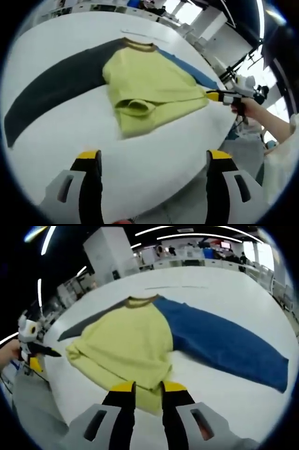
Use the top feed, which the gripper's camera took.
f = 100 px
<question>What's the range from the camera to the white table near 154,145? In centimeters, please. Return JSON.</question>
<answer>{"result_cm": 16.7}</answer>
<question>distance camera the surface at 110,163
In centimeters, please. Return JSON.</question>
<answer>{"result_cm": 12.0}</answer>
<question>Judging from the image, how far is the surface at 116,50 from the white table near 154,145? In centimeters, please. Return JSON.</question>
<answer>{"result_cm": 26.4}</answer>
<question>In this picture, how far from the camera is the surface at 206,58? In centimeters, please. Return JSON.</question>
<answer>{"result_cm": 393.9}</answer>
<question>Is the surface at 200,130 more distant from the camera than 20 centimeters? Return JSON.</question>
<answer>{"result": true}</answer>
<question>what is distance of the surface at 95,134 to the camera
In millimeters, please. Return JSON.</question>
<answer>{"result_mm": 129}</answer>
